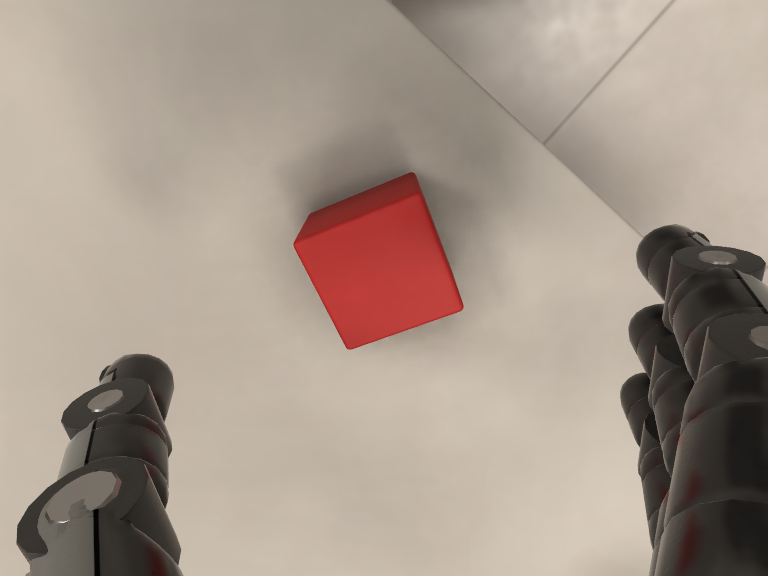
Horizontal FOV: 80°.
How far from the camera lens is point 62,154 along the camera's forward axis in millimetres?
191

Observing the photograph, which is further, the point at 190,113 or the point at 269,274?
the point at 269,274

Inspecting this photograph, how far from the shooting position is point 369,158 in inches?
7.54

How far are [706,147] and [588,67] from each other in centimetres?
30.7

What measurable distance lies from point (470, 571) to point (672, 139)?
3.145 feet

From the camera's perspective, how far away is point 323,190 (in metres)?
0.197

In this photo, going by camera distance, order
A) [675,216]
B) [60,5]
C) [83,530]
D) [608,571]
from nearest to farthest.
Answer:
1. [83,530]
2. [60,5]
3. [608,571]
4. [675,216]

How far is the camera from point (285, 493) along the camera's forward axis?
0.273 m

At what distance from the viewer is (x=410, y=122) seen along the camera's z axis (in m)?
0.186

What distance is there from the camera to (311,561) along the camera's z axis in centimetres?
29.9

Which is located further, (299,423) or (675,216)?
(675,216)

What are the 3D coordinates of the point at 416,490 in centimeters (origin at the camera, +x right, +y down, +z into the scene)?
(1.9, 12.0, 27.2)

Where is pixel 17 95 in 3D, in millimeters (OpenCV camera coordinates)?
(-145, -76, 182)

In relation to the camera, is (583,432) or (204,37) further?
(583,432)

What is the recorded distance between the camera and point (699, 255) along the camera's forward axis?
9.7 centimetres

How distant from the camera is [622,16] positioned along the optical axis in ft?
2.768

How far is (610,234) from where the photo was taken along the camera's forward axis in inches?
8.07

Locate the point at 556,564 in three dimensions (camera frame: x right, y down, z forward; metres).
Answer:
(0.112, 0.180, 0.299)

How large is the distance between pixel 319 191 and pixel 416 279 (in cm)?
6.1

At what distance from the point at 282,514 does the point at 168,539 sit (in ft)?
0.695

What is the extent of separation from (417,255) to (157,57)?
0.125m

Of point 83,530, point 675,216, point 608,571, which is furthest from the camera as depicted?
point 675,216

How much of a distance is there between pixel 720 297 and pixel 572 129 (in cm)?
96.0
